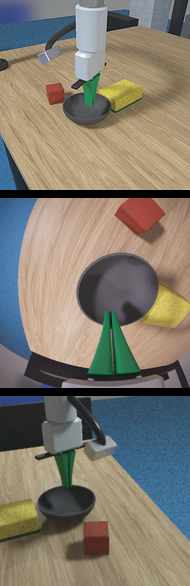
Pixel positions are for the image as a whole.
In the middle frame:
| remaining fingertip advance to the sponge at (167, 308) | 0.022 metres |
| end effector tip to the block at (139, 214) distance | 0.130 metres |
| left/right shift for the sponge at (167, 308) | 0.108 metres to the right |
